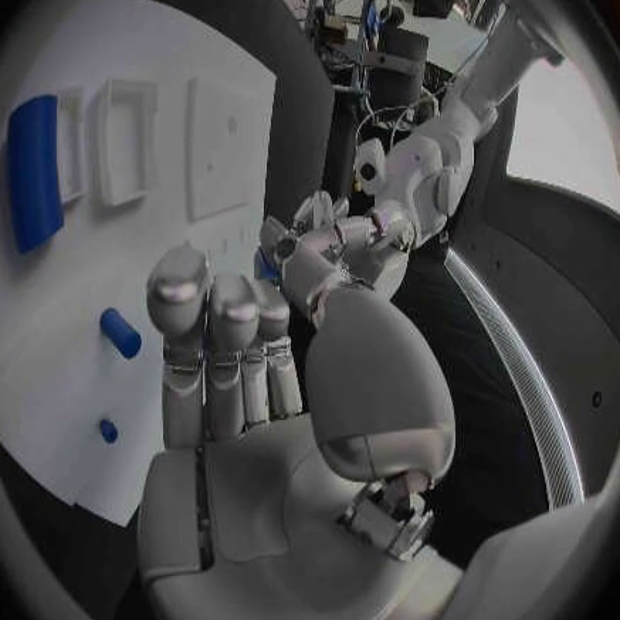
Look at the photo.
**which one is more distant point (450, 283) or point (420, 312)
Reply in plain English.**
Point (450, 283), it's more distant.

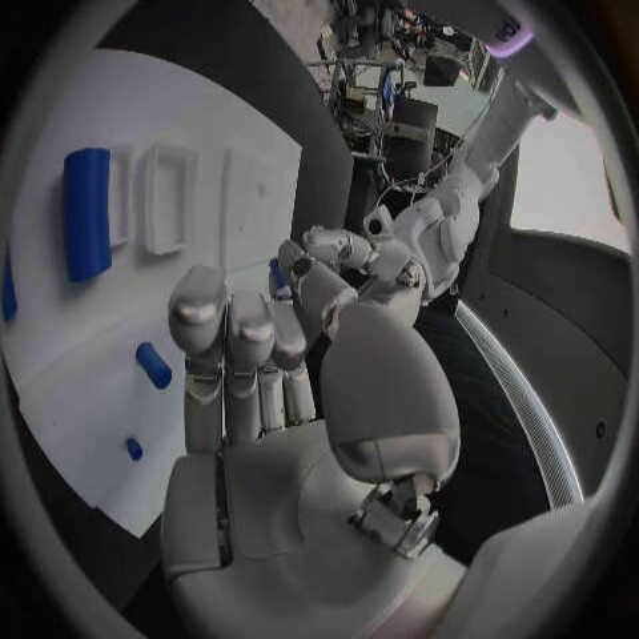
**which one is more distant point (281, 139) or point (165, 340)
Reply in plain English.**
Point (281, 139), it's more distant.

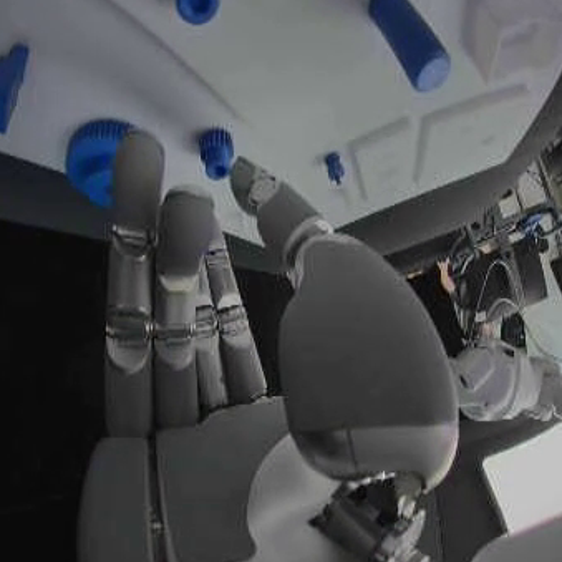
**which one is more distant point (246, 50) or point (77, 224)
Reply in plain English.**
Point (77, 224), it's more distant.

